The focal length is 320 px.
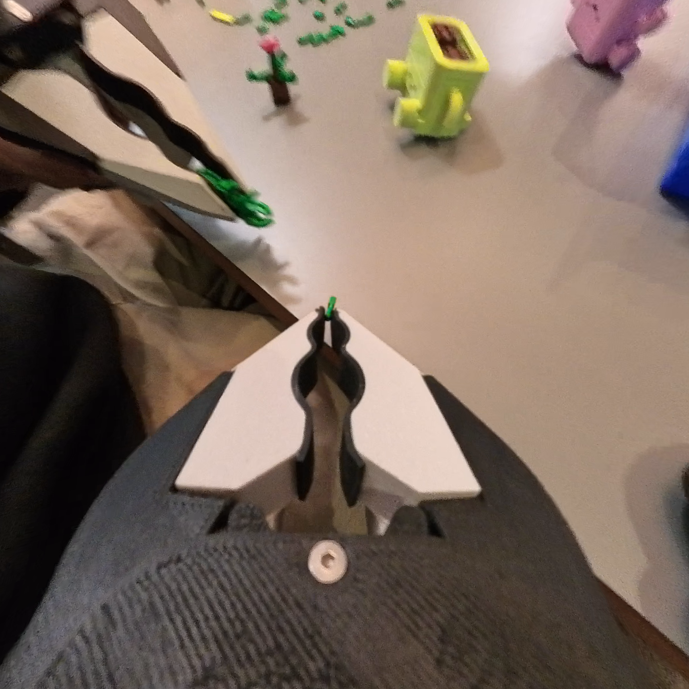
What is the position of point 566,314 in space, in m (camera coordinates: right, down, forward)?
(0.113, -0.016, 0.169)

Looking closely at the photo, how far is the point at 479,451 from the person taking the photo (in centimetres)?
7.4

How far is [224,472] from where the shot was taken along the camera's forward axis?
6.6 centimetres

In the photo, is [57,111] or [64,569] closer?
[64,569]

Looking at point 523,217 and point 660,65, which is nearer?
point 523,217

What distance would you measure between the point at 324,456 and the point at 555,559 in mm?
152

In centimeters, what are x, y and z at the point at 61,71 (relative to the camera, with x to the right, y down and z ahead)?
(-12.8, -12.3, 13.6)

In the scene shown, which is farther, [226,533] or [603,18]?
[603,18]

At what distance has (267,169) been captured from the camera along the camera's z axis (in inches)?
9.00

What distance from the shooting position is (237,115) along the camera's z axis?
0.845 ft

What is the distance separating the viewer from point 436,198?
20.7 cm

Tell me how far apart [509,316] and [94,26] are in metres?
0.25

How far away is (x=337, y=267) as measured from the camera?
0.19 metres

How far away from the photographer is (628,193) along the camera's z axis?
7.88 inches

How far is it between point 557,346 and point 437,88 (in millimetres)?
171

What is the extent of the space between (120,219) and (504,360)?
0.33 m

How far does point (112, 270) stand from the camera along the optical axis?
269 mm

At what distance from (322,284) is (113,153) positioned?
0.384 ft

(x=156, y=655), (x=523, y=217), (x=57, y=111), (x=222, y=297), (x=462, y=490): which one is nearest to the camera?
(x=156, y=655)

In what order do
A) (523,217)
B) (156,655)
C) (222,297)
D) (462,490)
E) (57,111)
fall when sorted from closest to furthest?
(156,655) < (462,490) < (57,111) < (523,217) < (222,297)

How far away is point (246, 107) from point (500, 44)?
0.734ft

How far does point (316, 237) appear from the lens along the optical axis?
19.9cm

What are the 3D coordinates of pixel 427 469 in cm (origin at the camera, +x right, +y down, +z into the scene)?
(1.7, 2.6, 6.9)
